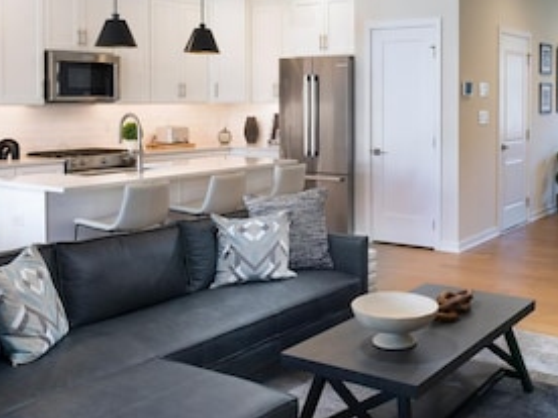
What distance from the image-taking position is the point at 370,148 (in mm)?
7371

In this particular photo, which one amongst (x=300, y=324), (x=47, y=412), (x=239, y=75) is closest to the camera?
(x=47, y=412)

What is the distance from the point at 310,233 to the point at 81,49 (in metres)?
3.91

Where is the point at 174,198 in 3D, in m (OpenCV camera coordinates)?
(-0.73, -0.08, 5.45)

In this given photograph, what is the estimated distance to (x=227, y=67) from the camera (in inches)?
329

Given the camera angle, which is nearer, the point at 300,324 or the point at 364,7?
the point at 300,324

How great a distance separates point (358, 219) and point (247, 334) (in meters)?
4.24

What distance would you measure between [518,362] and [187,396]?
70.4 inches

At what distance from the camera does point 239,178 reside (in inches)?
191

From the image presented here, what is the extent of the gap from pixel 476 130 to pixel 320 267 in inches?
135

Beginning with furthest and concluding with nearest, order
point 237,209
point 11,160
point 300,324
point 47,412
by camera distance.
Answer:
point 11,160 > point 237,209 > point 300,324 > point 47,412

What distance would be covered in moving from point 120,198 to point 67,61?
2.51m

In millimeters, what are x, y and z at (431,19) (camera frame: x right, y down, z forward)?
(1410, -1747, 6696)

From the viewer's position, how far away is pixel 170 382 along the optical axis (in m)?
2.64

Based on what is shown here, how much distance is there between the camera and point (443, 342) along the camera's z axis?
118 inches

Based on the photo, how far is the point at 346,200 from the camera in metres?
7.46

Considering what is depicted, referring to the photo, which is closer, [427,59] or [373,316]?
[373,316]

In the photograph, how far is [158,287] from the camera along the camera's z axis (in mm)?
3749

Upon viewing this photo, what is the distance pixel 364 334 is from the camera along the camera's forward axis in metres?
3.09

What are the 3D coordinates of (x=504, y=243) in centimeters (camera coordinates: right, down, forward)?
(225, 34, 722)

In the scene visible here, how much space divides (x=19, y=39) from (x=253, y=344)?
4420 millimetres

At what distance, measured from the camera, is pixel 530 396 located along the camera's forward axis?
349 centimetres

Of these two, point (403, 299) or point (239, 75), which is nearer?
point (403, 299)
